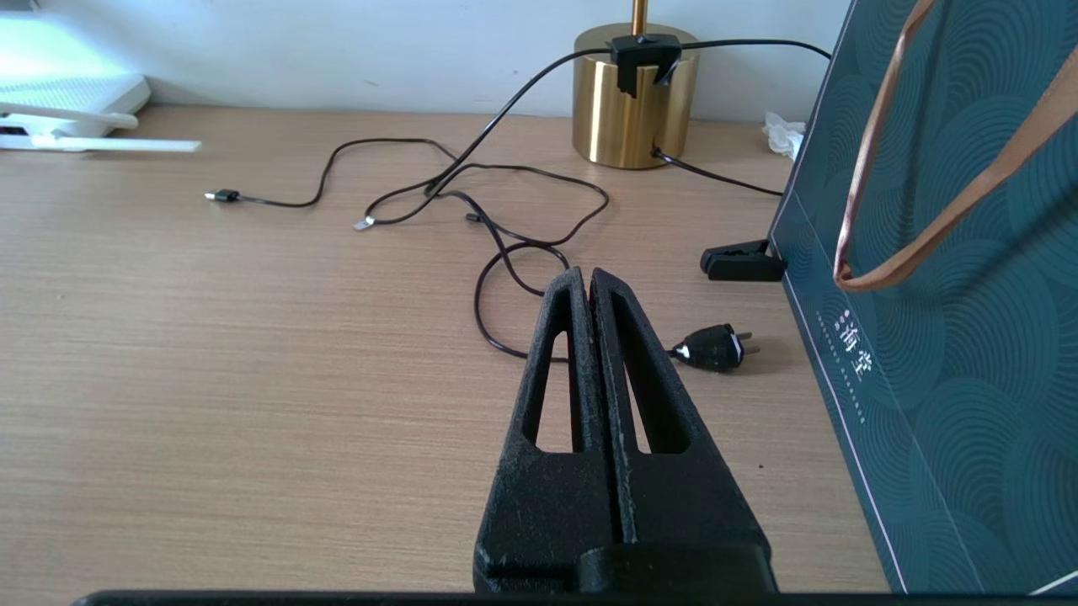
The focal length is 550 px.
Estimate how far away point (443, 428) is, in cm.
34.2
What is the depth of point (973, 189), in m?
0.180
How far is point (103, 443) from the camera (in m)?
0.333
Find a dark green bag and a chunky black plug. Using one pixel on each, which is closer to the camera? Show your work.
Dark green bag: pixel (952, 337), depth ≈ 24.4 cm
Chunky black plug: pixel (715, 348), depth ≈ 36.2 cm
Comparison: 24.4 < 36.2
Closer: dark green bag
